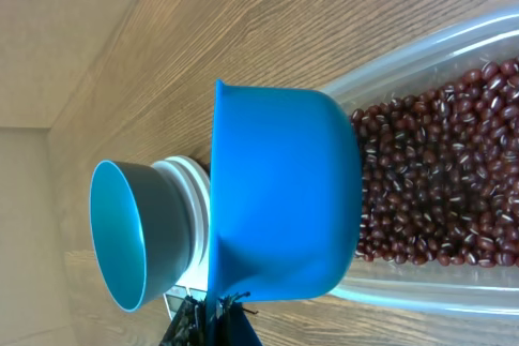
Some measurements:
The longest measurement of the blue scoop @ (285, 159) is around 65 millimetres.
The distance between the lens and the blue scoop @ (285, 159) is 96 millimetres.
